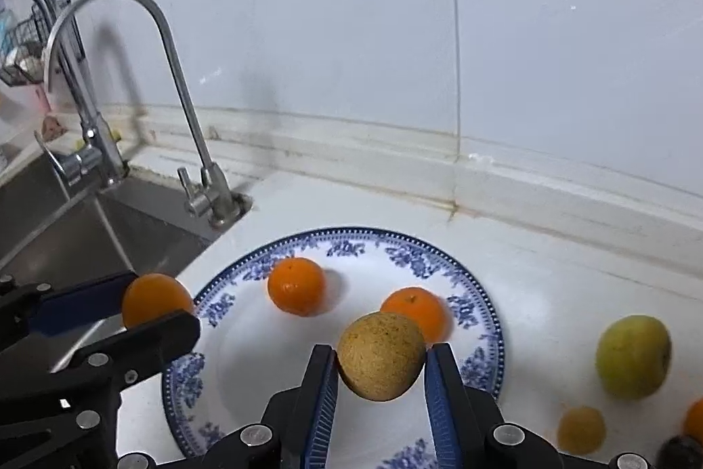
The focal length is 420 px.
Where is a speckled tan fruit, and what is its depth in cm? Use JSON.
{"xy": [380, 351], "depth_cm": 11.2}
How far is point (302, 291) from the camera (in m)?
0.27
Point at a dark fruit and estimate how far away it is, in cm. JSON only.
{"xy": [680, 458], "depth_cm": 15.5}
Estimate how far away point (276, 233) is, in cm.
36.4
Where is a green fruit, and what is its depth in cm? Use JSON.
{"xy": [636, 345], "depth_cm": 19.1}
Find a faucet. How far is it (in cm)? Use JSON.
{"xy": [214, 198], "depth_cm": 39.1}
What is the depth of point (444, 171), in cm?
34.8
